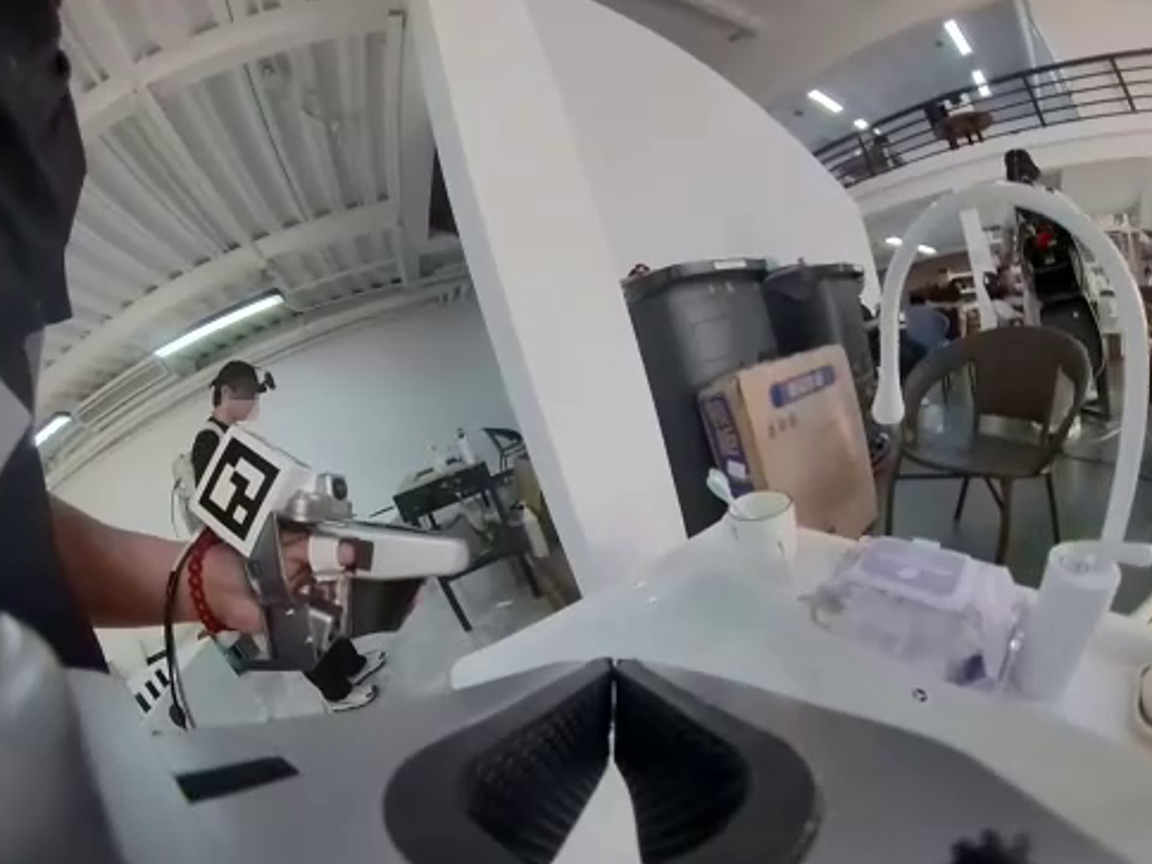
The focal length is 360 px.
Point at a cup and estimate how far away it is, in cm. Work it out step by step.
Pixel: (760, 534)
Opposite edges: (731, 533), (796, 533)
Span in pixels = 796 - 731 = 65 px
True span ≈ 7.4 cm
Depth = focal length * true span / span in pixels = 360 * 7.4 / 65 = 41.0 cm
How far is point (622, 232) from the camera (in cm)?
169.0
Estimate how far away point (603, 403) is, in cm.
69.0
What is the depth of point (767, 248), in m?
2.15
